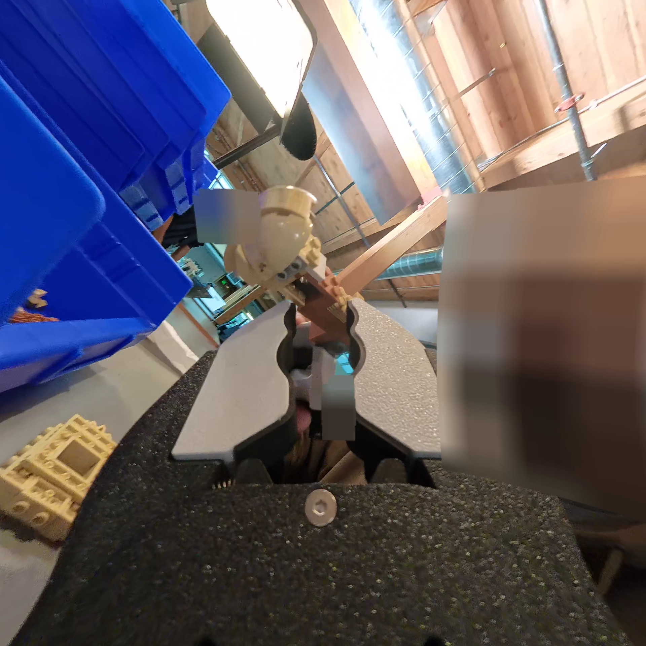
the depth at the grey table located at (105, 391)? I need it in cm. Tell me briefly.
Answer: The depth is 21.4 cm.
which one closer to camera, the spot at pixel (289, 156) or the spot at pixel (32, 349)? Tell me briefly.
Answer: The spot at pixel (32, 349), I think.
Which one's nearer, the spot at pixel (370, 82) or the tan brick assembly located at (52, 478)? Tell me briefly.
Answer: The closer one is the tan brick assembly located at (52, 478).
please estimate depth for the small brick model located at (323, 297)
I need it in cm. Tell me briefly.
Answer: It's 12.8 cm away.
The tan brick assembly located at (52, 478) and the grey table located at (105, 391): distance? I need it in cm. Tell me briefly.
Answer: Close to 12.0 cm.
Is the spot at pixel (219, 417) further back in the scene than the spot at pixel (254, 104)? Write 1 for yes and 0 for no.
Answer: 0
The spot at pixel (299, 277) or the spot at pixel (42, 243): which one is nearer the camera? Tell me briefly.
Answer: The closer one is the spot at pixel (42, 243).
